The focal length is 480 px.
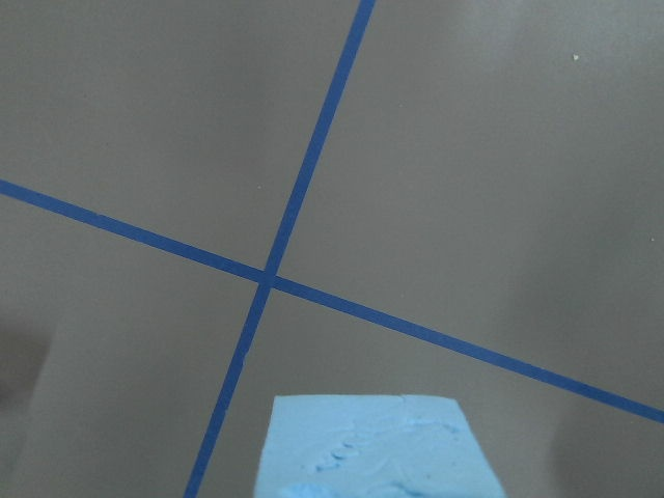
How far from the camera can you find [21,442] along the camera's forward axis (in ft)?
1.235

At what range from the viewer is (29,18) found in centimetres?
32.9

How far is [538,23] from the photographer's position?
13.41 inches

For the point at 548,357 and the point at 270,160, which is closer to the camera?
the point at 270,160

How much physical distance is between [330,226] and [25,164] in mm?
224

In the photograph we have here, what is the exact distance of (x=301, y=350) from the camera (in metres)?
0.373

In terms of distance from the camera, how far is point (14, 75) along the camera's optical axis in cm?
33.4

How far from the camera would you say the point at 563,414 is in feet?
1.276

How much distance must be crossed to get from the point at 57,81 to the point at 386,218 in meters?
0.252

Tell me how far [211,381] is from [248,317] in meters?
0.059

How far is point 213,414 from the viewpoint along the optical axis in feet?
1.240

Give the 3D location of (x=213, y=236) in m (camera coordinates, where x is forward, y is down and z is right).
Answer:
(0.357, -0.011, -0.088)

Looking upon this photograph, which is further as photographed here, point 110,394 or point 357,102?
point 110,394

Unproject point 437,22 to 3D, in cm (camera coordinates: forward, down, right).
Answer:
(33.8, -16.1, 7.4)

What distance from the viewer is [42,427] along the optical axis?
0.375 m

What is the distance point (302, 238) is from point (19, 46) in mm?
237

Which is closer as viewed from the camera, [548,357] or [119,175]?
[119,175]

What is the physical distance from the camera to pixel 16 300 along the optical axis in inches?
14.15

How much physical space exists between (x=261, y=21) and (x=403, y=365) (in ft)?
0.899

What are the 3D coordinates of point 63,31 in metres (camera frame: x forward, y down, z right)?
(0.331, -0.152, -0.185)

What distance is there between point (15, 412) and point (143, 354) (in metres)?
0.112
